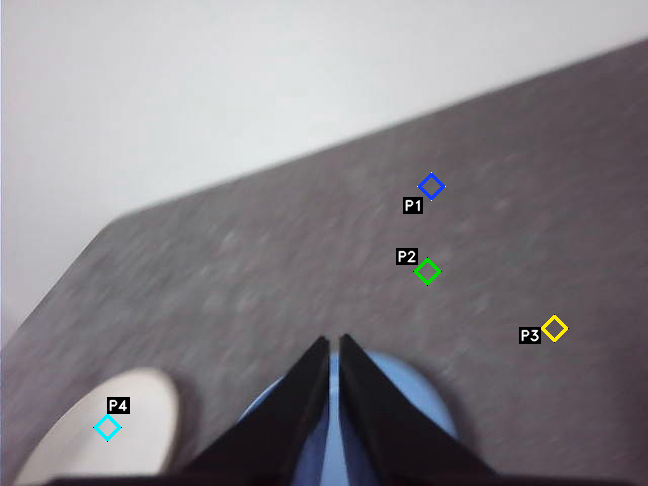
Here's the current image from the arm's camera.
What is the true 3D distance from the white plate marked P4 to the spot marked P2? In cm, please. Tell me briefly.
Roughly 37.8 centimeters.
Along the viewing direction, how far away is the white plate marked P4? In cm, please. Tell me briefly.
49.0 centimeters.
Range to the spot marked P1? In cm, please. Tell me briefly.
The depth is 55.8 centimeters.
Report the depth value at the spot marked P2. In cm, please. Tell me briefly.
The depth is 45.7 centimeters.
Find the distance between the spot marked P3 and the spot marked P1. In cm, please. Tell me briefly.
Estimated: 25.1 centimeters.
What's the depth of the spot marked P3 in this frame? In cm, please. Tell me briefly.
Roughly 35.1 centimeters from the viewpoint.
